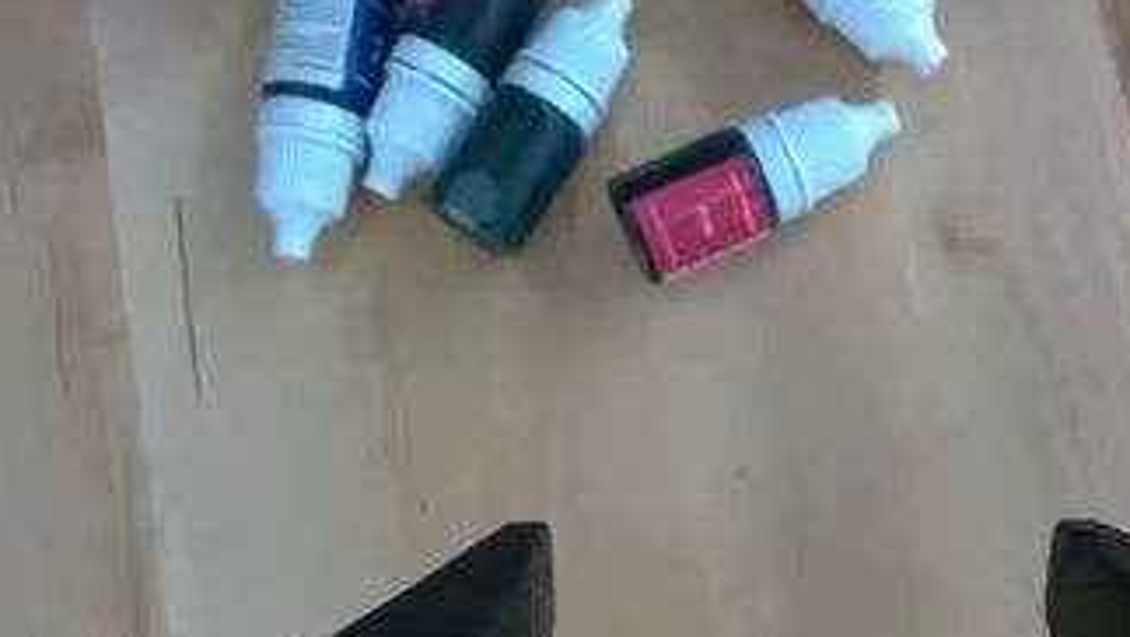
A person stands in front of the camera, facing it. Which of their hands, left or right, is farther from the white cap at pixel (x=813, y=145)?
Right.

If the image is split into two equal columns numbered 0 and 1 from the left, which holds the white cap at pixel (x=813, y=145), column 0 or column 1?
Column 1.

